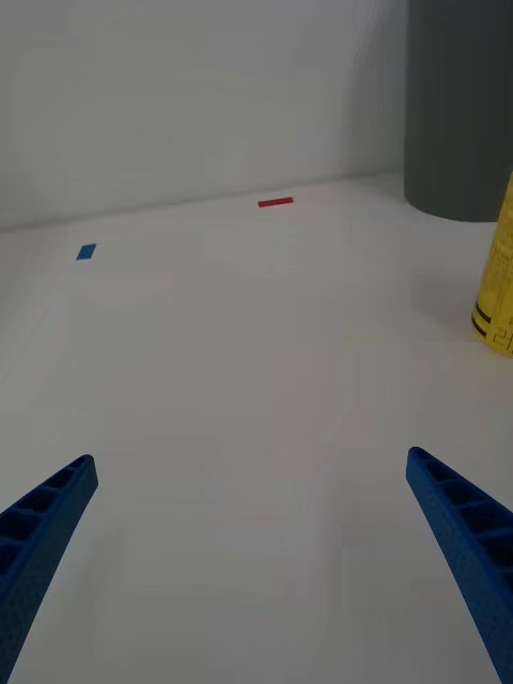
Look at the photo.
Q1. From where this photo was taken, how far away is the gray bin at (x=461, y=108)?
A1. Roughly 386 millimetres from the viewpoint.

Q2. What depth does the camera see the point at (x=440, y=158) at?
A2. About 429 millimetres from the camera.

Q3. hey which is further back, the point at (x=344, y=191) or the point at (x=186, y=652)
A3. the point at (x=344, y=191)

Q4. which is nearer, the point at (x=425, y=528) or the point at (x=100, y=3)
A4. The point at (x=425, y=528), by the look of it.

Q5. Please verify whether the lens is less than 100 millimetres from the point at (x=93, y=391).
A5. no

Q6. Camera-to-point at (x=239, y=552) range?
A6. It's roughly 213 millimetres from the lens.

